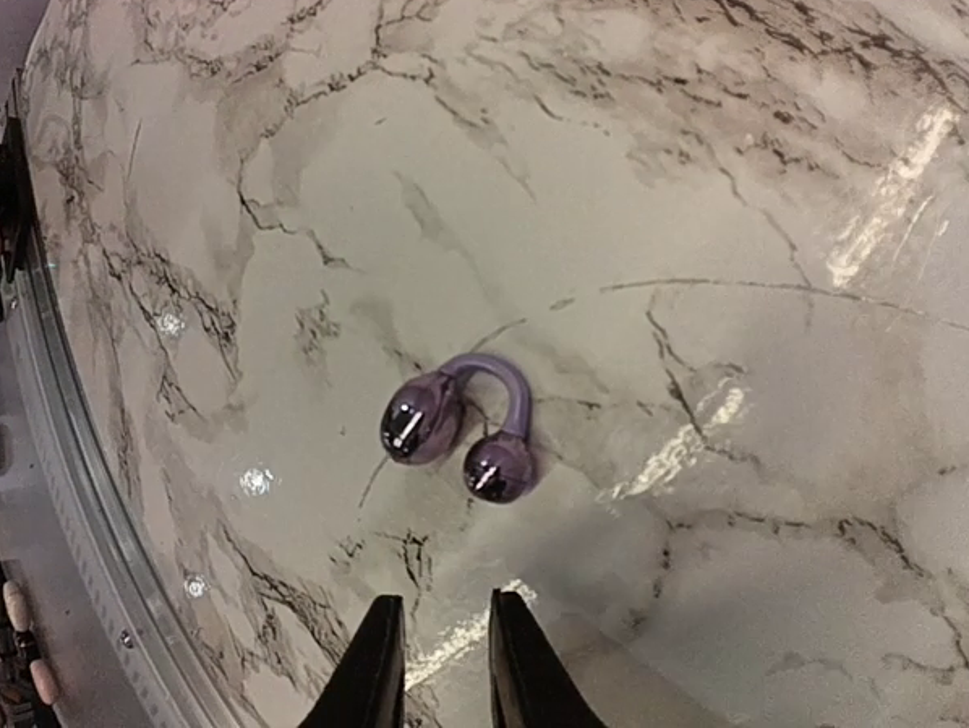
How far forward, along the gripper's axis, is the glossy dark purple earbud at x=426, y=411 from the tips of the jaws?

1.0 inches ahead.

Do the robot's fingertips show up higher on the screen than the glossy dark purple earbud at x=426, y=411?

No.

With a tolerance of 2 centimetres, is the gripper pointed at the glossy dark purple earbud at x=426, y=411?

No.

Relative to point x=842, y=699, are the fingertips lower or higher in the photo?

The fingertips are higher in the photo.

